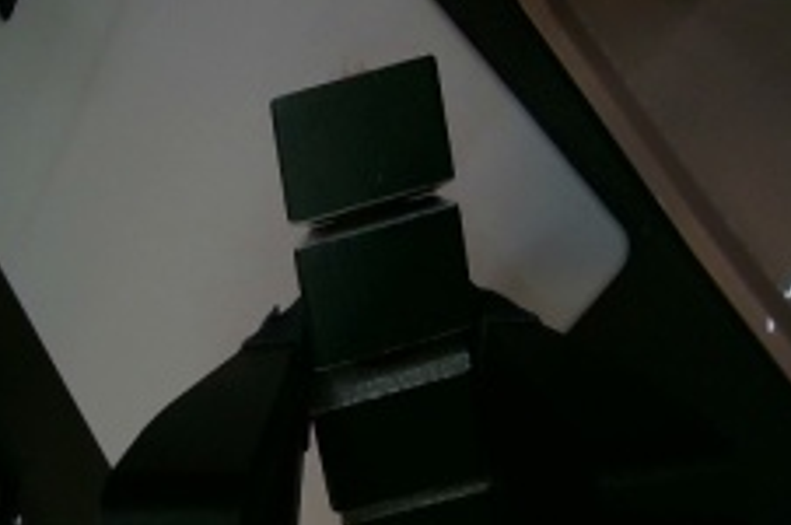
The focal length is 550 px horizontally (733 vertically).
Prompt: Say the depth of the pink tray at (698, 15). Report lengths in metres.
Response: about 0.193 metres

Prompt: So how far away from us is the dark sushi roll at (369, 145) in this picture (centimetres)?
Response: about 10.5 centimetres

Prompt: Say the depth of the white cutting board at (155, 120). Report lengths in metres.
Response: about 0.302 metres

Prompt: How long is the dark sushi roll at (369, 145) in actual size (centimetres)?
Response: about 3.2 centimetres

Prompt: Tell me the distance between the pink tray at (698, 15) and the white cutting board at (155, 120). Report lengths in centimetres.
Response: about 25.8 centimetres

